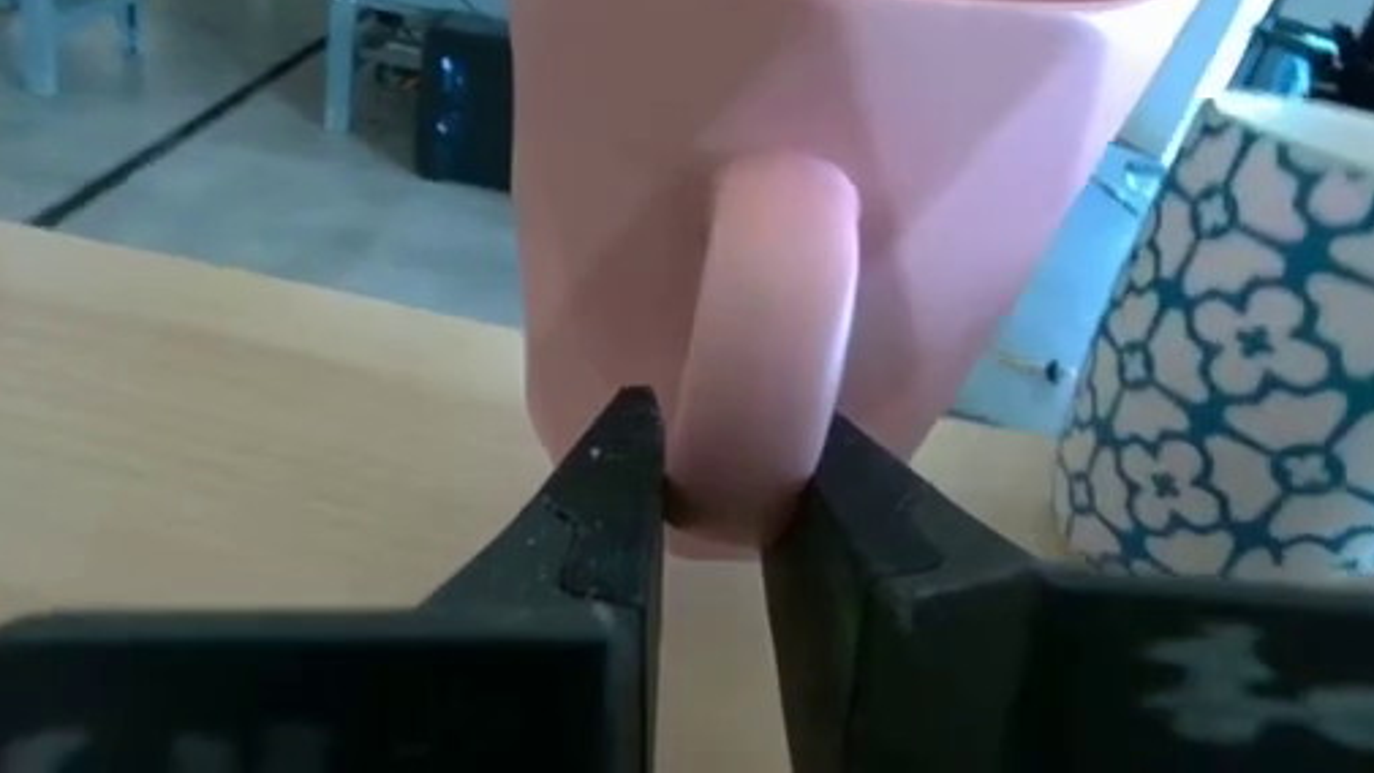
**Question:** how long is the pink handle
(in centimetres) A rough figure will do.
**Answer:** I'd guess 4cm.

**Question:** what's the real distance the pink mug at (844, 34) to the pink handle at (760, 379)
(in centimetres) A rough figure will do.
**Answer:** Estimated: 3cm.

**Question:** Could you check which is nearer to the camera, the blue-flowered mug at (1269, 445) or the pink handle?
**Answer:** That's the pink handle.

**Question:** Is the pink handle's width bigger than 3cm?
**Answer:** No.

